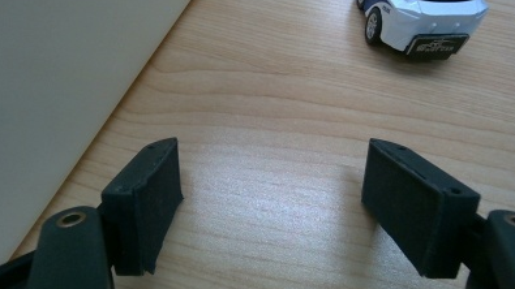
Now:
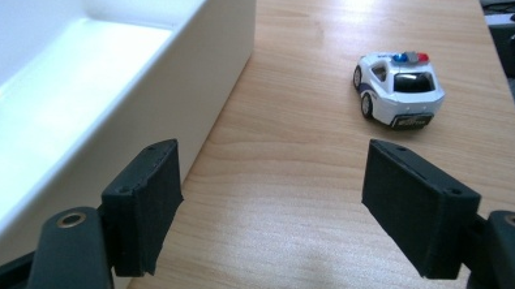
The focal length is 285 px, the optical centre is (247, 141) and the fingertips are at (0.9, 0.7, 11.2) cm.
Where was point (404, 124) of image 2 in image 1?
[425, 50]
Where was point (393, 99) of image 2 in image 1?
[414, 10]
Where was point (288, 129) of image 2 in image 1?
[264, 56]
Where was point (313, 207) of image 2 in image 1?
[290, 160]
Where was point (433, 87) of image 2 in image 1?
out of view
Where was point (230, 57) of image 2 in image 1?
out of view
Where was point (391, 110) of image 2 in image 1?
[410, 26]
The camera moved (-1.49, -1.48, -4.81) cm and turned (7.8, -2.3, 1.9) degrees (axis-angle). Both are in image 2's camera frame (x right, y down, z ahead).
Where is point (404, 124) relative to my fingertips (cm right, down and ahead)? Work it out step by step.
Same point in image 1: (425, 50)
Lens distortion: small
With the camera's turn undone = (425, 50) rotated by (-7.8, 2.3, -1.9) degrees = (432, 84)
Shift in y = 84 − 124 = -40 px
Pixels from centre = 84 − 141 = -57 px
Depth = (focal length × move down − pixels from centre × move ahead) / shift = (285 × (-1.48) − (-57) × (-4.81)) / (-40) = (-421.8 − 274.17) / (-40) = -695.97 / (-40) = 17.4 cm
Right of the camera = (x − centre x) × depth / focal length = (404 − 247) × 17.4 / 285 = 9.6 cm
Down from the camera = (y − centre y) × depth / focal length = (124 − 141) × 17.4 / 285 = -1.0 cm
Offset = (right, down, depth) − fingertips = (9.6, -1.0, 17.4) − (0.9, 0.7, 11.2) = (8.7, -1.7, 6.2) cm
Is that point where the fingertips would close? no
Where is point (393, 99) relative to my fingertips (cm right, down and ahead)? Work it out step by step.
Same point in image 1: (414, 10)
Lens distortion: small
With the camera's turn undone = (414, 10) rotated by (-7.8, 2.3, -1.9) degrees = (417, 47)
Shift in y = 47 − 99 = -52 px
Pixels from centre = 47 − 141 = -94 px
Depth = (focal length × move down − pixels from centre × move ahead) / shift = (285 × (-1.48) − (-94) × (-4.81)) / (-52) = (-421.8 − 452.14) / (-52) = -873.94 / (-52) = 16.8 cm
Right of the camera = (x − centre x) × depth / focal length = (393 − 247) × 16.8 / 285 = 8.6 cm
Down from the camera = (y − centre y) × depth / focal length = (99 − 141) × 16.8 / 285 = -2.5 cm
Offset = (right, down, depth) − fingertips = (8.6, -2.5, 16.8) − (0.9, 0.7, 11.2) = (7.7, -3.2, 5.6) cm
Is that point where the fingertips would close? no
